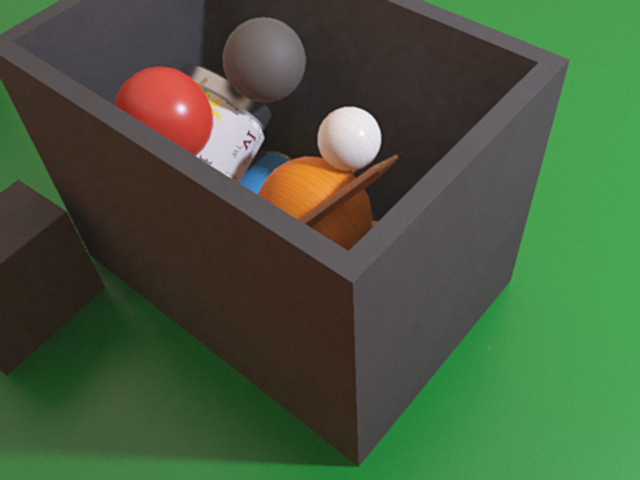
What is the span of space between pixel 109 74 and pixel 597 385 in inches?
16.73

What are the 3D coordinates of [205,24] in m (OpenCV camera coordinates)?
(-0.093, -0.175, 0.575)

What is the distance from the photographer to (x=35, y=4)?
0.875 metres

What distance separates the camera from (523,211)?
0.498m

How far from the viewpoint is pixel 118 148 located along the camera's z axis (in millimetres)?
407

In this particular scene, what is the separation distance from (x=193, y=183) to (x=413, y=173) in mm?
233

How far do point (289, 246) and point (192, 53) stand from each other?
0.301 meters

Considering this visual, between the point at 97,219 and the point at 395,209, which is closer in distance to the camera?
the point at 395,209

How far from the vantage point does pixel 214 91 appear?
1.643 ft

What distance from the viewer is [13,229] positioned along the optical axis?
20.12 inches

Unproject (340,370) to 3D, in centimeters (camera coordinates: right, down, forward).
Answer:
(1.1, 7.3, 39.6)

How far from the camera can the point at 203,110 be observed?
44.9cm

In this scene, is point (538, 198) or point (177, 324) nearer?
point (177, 324)

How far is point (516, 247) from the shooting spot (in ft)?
1.758

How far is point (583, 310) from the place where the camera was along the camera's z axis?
1.831 feet

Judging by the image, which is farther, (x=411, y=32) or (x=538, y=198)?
(x=538, y=198)

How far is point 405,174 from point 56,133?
0.259 metres

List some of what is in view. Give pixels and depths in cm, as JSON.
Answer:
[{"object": "ball", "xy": [349, 139], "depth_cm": 44.4}]
